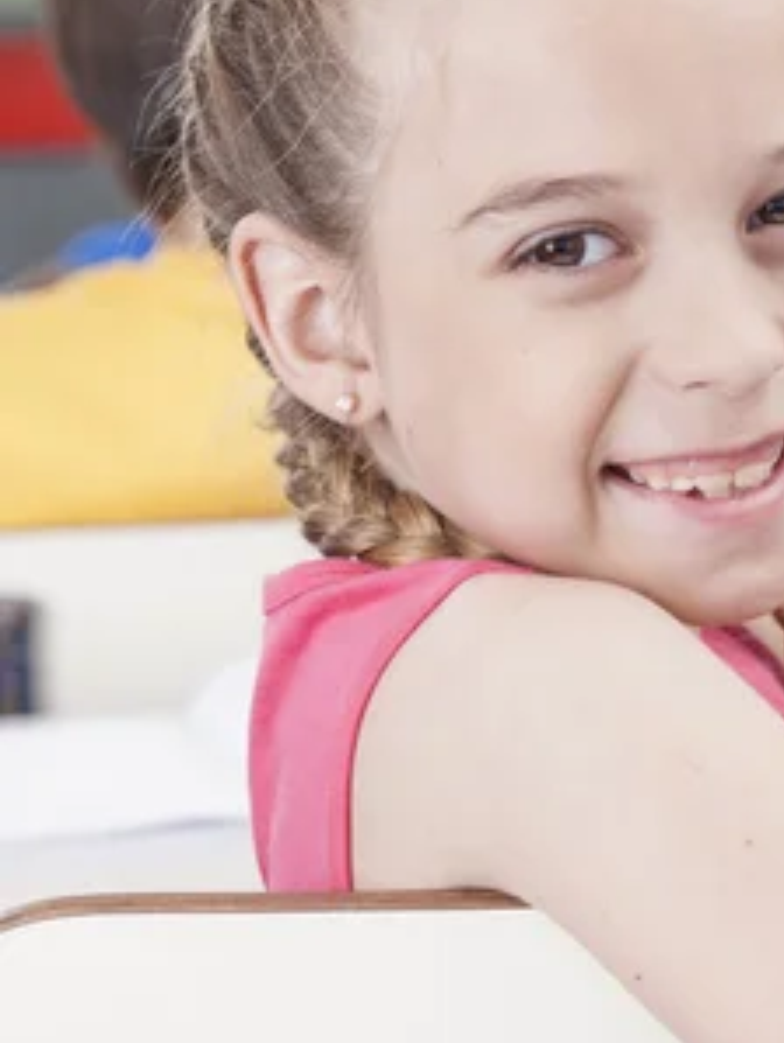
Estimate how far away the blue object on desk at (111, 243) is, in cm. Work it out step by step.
Edges: (54, 259), (157, 238)
True size ~ 8.2 cm
Apparent size = sqrt((157 - 54)**2 + (259 - 238)**2) = 105 px
Focal length ~ 5170 px
Depth = focal length * true size / apparent size = 5170 * 8.2 / 105 = 403.8 cm
